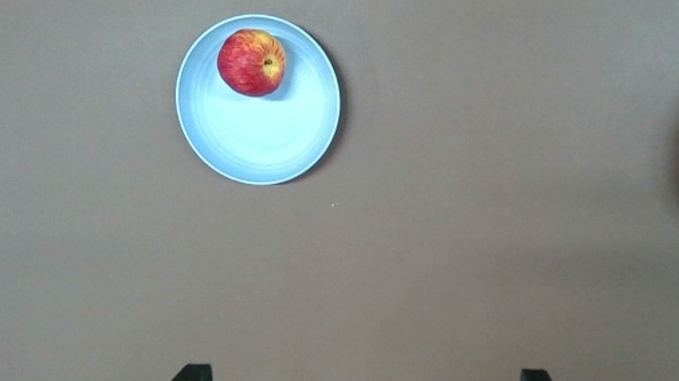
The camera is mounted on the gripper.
If both sat the same distance from one lamp, which of the apple or the blue plate at (256,141) would cast the larger shadow?
The blue plate.

If claim one is that the blue plate at (256,141) is narrower than the apple and claim two is that the blue plate at (256,141) is wider than the apple, which is mistaken, claim two or claim one?
Claim one.

